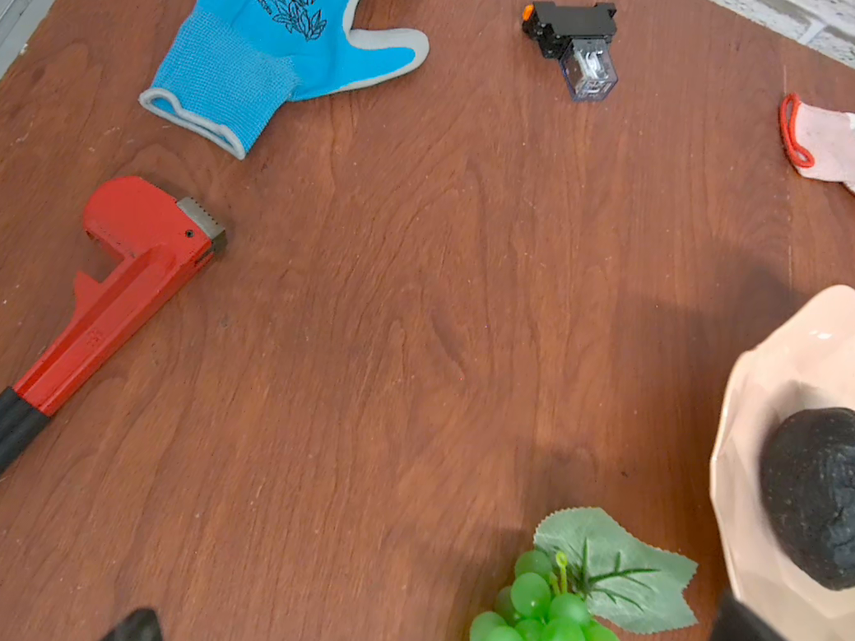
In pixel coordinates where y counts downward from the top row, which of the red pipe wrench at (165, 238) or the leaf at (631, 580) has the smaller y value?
the red pipe wrench
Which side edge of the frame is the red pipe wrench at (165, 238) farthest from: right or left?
right
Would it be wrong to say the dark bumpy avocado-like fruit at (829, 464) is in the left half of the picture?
yes
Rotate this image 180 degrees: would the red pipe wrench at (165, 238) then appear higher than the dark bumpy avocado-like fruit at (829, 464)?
no
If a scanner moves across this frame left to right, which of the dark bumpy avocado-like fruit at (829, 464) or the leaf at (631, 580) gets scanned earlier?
the leaf
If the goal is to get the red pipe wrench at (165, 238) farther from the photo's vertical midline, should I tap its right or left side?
right
